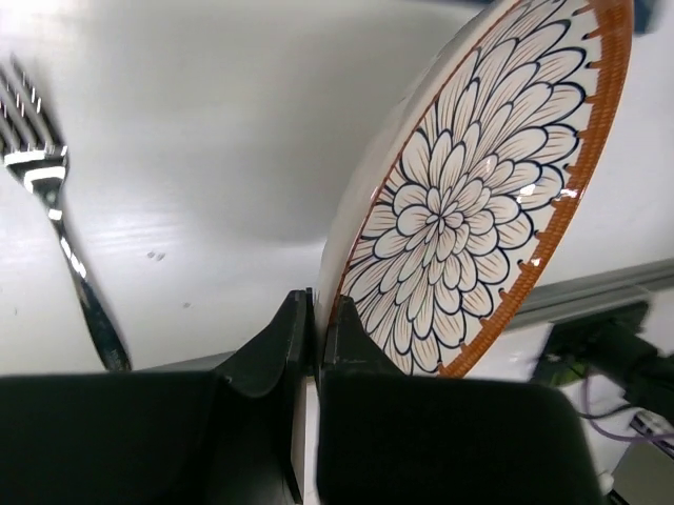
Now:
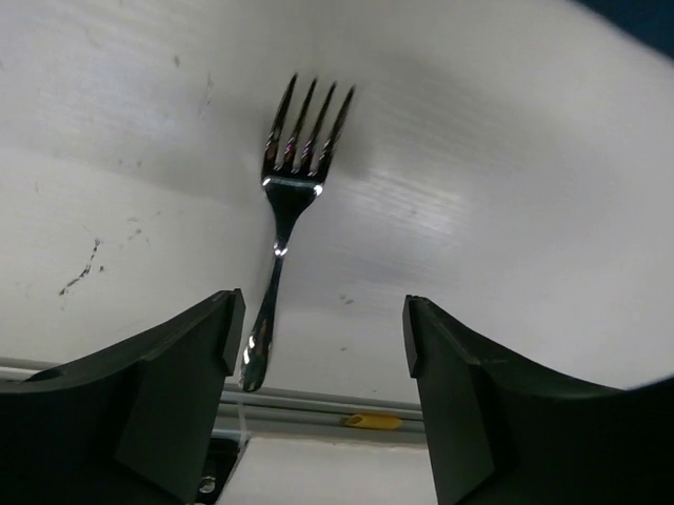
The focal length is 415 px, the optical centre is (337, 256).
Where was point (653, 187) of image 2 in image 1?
[348, 75]
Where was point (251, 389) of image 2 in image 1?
hidden
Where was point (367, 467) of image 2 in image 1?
hidden
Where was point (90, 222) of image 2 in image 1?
out of view
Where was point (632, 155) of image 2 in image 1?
[310, 54]
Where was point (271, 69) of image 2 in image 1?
out of view
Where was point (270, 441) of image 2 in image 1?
hidden
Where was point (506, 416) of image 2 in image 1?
on the gripper
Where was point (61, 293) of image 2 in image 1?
out of view
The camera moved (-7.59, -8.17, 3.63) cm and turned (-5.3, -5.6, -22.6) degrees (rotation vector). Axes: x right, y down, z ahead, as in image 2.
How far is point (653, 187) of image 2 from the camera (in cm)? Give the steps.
Same point in image 1: (348, 75)
Lens distortion: small
Corrected for the turn = (348, 75) rotated by (5.3, 5.6, 22.6) degrees = (470, 53)
Parallax in x = 470 - 653 = -183 px
Pixels from centre = 470 - 337 = 133 px
Depth = (focal length · move right - pixels from centre · move ahead) / parallax = (415 · (-7.59) - 133 · 3.63) / (-183) = (-3149.85 - 482.79) / (-183) = -3632.64 / (-183) = 19.9 cm
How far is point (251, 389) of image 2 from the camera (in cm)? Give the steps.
Same point in image 1: hidden, so can't triangulate
Depth ≈ 24.9 cm
